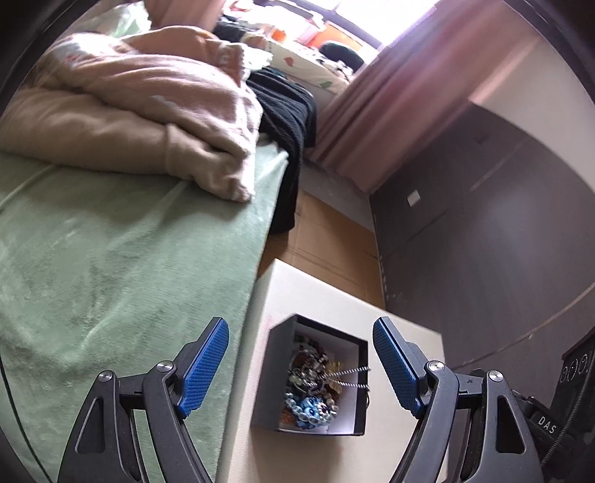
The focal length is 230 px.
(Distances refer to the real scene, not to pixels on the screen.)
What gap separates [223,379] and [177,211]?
0.706ft

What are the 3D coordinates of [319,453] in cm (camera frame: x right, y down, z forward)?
(2.3, 22.8, 19.2)

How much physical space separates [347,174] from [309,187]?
1.347ft

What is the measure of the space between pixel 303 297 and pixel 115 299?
23.7 centimetres

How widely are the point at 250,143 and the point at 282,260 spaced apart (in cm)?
60.9

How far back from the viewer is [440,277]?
35.05 inches

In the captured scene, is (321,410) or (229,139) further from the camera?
(229,139)

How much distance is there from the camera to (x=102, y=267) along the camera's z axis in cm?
17.7

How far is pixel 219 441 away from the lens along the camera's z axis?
0.522 ft

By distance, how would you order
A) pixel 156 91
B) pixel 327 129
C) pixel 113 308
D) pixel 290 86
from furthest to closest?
pixel 327 129
pixel 290 86
pixel 156 91
pixel 113 308

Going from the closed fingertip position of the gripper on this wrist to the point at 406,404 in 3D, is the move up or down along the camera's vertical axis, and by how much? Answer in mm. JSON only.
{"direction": "down", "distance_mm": 22}

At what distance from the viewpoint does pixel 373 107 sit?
1157 mm

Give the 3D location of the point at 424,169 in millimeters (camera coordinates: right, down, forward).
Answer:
(811, -572, 1254)

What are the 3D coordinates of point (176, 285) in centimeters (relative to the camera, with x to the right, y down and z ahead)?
(-13.4, 3.1, 22.2)

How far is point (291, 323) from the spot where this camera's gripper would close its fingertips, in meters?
0.090

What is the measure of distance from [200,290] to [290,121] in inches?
20.66

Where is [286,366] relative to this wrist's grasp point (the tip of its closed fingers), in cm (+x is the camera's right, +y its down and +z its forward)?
(-1.2, 6.1, 5.5)

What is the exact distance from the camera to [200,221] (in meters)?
0.284

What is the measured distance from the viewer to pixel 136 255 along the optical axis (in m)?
0.210

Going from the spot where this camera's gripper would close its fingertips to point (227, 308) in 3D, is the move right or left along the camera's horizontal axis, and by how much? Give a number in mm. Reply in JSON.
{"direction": "left", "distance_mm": 82}

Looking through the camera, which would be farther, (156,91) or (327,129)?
(327,129)

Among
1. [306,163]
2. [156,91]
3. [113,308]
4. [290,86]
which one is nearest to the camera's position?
[113,308]

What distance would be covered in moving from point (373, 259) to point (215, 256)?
117.3 cm

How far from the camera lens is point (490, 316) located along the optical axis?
1.947ft

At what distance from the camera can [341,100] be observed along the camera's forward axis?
114.3cm

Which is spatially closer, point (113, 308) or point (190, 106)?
point (113, 308)

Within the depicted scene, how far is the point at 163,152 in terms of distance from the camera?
0.781 feet
